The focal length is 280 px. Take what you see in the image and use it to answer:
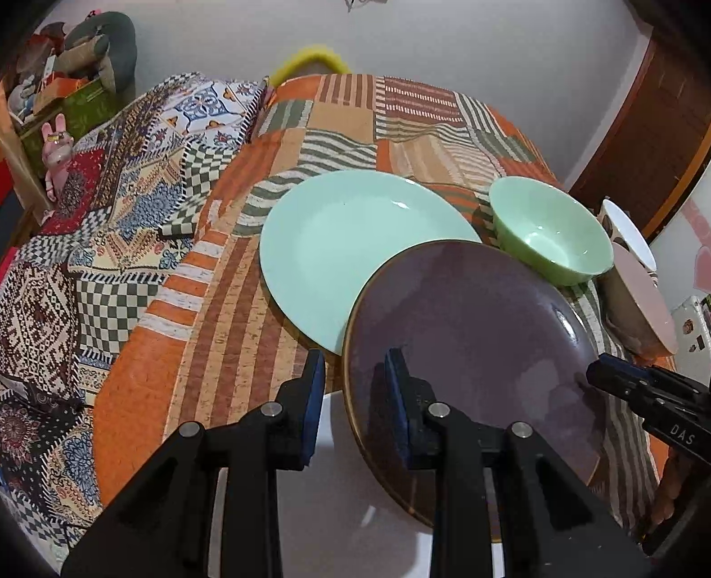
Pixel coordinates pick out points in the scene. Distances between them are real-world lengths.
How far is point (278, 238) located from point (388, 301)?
0.096 meters

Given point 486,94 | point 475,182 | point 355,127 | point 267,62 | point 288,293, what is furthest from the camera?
point 486,94

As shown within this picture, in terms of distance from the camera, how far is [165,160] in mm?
336

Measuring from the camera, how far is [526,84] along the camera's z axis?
1053 millimetres

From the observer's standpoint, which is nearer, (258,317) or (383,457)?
(383,457)

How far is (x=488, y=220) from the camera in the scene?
262 mm

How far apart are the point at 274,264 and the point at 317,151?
0.841 ft

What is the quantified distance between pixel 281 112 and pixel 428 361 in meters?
0.489

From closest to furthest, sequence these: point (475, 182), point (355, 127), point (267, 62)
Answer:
1. point (475, 182)
2. point (355, 127)
3. point (267, 62)

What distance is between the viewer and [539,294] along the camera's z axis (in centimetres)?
17.5

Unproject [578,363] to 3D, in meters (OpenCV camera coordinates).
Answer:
(0.162, 0.054, 0.147)

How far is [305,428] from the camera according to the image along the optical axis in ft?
0.245

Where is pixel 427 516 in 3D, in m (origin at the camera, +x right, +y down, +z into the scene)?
(0.027, 0.086, 0.076)

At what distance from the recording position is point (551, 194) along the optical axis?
0.797ft

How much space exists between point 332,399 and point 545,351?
0.481 ft

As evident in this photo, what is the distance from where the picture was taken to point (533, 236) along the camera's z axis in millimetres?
254

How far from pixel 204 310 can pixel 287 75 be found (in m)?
1.274

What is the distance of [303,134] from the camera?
1.246ft

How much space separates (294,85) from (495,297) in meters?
0.606

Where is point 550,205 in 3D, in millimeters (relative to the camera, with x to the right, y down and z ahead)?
(219, -93, 245)

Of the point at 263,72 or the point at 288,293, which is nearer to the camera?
the point at 288,293

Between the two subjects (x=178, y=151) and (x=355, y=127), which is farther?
(x=355, y=127)

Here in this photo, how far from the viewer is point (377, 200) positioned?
0.244 metres
